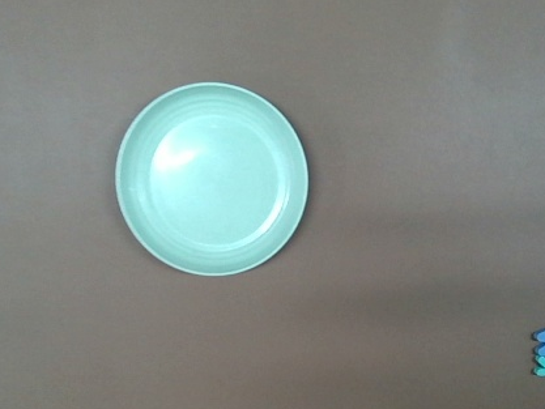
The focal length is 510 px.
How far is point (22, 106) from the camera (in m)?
0.527
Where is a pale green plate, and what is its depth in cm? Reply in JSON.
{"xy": [212, 161], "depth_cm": 54.6}
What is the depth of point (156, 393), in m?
0.598
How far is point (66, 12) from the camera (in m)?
0.512
